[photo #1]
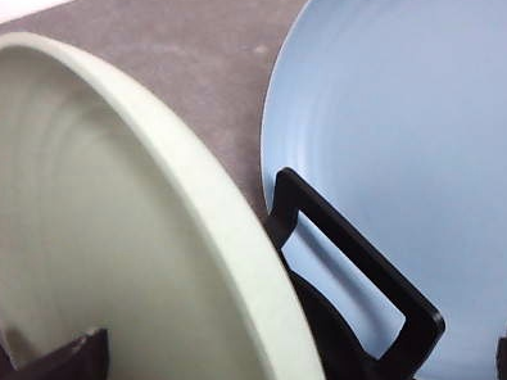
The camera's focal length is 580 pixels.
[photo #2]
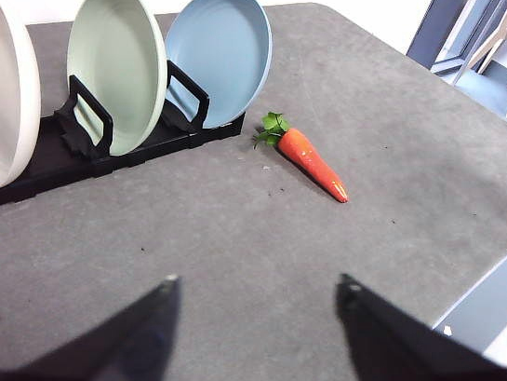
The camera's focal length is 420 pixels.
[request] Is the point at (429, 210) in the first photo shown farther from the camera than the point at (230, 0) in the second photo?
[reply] no
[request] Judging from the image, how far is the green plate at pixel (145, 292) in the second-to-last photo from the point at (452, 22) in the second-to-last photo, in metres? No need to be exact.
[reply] 0.19 metres
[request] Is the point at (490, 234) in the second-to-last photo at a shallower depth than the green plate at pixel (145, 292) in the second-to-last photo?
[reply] no
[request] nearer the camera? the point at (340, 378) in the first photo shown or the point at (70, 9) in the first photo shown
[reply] the point at (340, 378) in the first photo shown
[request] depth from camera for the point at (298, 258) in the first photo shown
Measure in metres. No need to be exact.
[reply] 0.32 metres
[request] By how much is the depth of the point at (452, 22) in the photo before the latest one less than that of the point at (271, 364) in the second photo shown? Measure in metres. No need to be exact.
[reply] 0.14 metres
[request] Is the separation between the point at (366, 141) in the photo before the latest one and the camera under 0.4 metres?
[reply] yes
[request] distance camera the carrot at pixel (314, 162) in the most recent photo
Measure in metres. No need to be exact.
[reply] 0.61 metres
